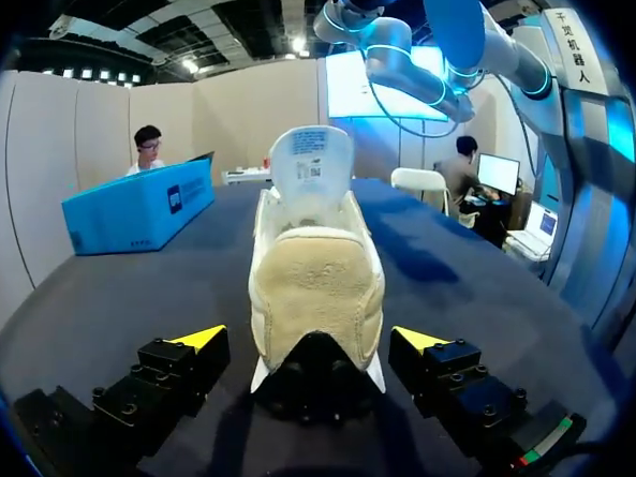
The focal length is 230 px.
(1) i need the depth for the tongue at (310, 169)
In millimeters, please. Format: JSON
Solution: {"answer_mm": 174}
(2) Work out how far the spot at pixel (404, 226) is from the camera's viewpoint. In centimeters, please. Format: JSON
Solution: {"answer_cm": 44.1}
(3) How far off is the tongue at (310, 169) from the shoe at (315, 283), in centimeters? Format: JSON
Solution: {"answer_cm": 11.4}
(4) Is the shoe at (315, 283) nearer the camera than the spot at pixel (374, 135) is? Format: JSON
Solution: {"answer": true}
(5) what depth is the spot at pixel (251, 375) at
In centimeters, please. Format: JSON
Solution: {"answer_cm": 14.6}
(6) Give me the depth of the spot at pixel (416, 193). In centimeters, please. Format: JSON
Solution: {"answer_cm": 182.4}
